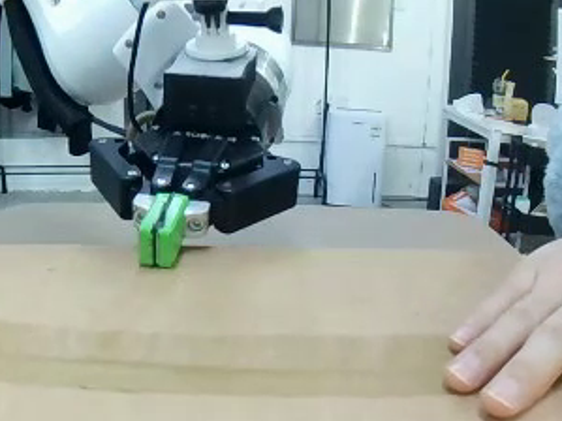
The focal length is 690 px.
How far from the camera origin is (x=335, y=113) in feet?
10.998

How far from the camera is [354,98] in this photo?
3.500m

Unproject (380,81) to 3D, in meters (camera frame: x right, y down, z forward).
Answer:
(0.524, -0.665, 3.484)

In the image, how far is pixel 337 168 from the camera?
342.5 centimetres

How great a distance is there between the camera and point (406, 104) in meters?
3.525

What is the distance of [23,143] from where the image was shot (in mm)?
3451

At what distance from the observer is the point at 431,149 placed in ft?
11.818

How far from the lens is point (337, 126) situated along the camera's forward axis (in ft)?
11.040

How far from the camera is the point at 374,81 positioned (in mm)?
3481

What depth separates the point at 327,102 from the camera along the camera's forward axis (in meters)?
3.409
